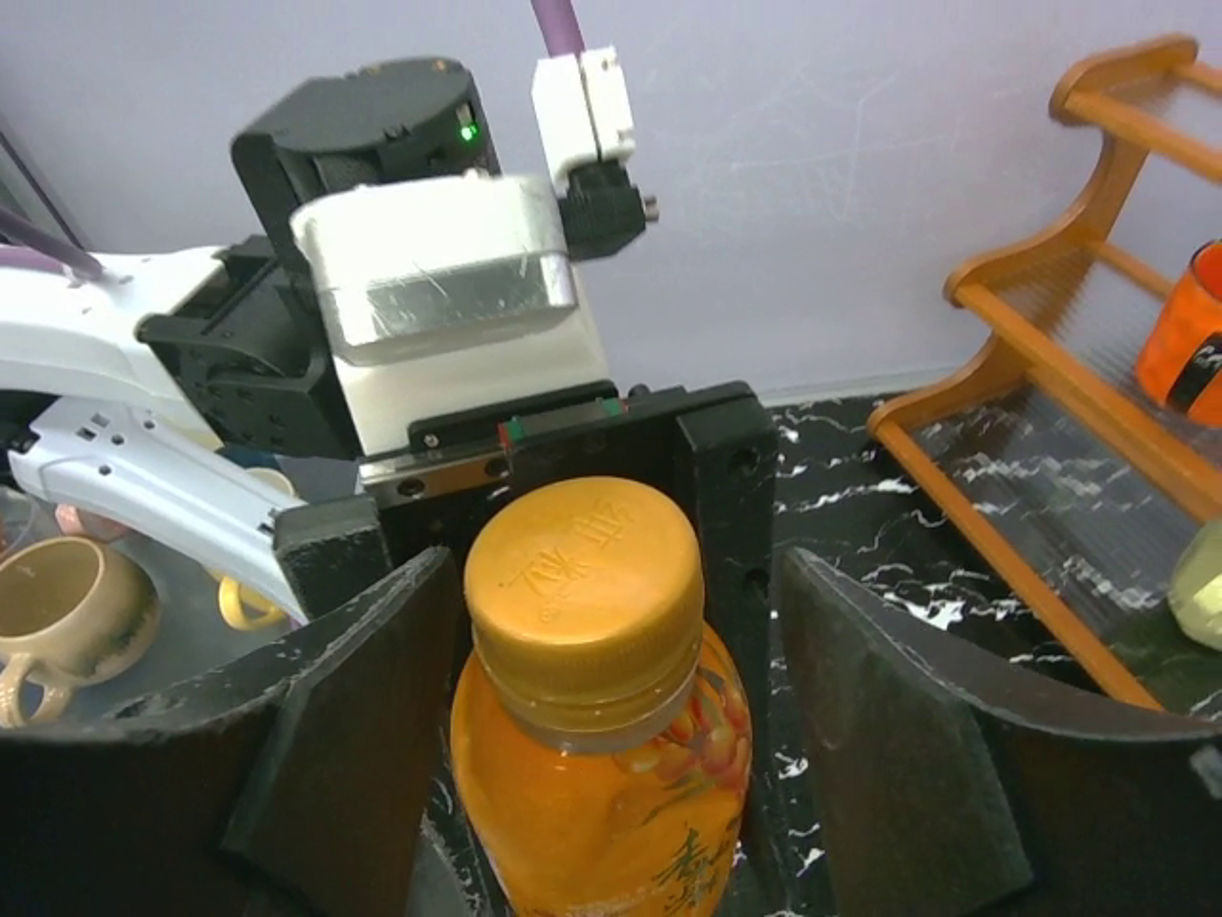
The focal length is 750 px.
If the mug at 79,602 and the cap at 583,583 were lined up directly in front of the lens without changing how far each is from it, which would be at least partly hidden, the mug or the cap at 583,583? The mug.
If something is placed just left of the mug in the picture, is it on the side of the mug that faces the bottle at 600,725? No.
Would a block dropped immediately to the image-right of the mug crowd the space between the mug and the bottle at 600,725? Yes.
